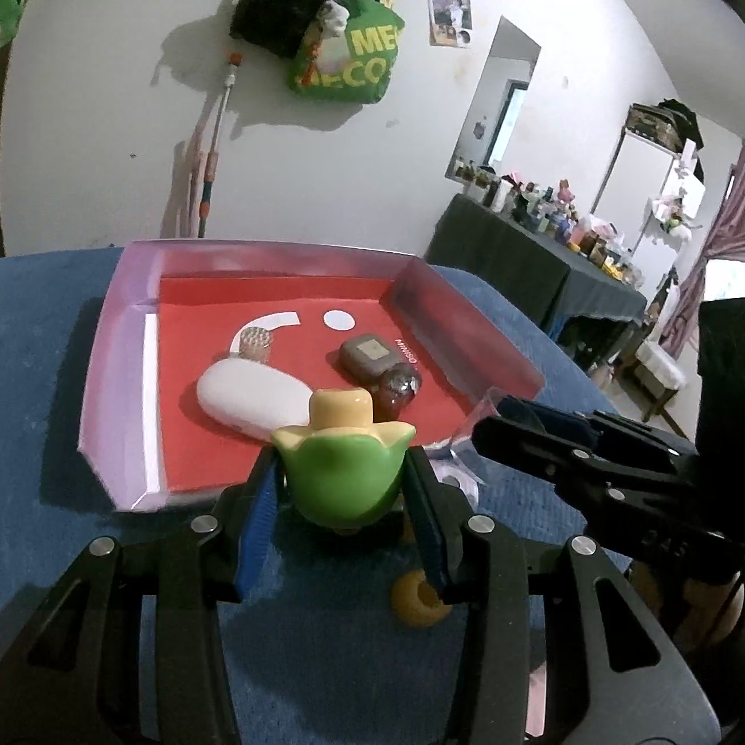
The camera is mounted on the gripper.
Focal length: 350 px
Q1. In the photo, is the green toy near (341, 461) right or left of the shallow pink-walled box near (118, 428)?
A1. right

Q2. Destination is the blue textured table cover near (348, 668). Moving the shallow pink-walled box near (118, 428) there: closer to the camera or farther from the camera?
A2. closer

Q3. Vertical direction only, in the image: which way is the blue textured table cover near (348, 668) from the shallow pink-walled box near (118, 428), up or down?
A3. down

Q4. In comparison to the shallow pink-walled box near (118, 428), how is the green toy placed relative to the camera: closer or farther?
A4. closer

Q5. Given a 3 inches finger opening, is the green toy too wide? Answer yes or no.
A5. No

